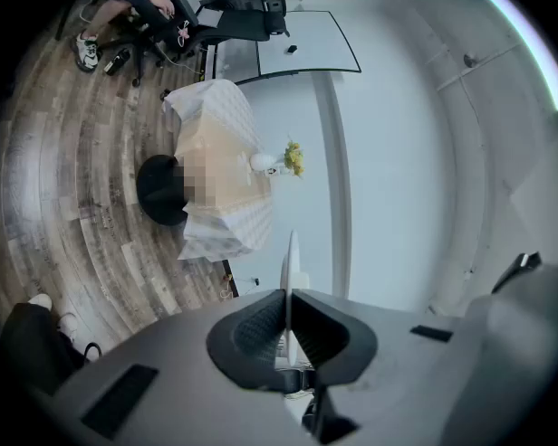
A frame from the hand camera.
Operator: Give the pixel coordinates of a dark round stool.
Robot: (160, 189)
Operator: Depth of the point at (321, 211) from the viewer (mm)?
Robot: ~1237 mm
Operator: 600 mm: is the table seen at (220, 168) farther than that from the camera? (yes/no)
Robot: No
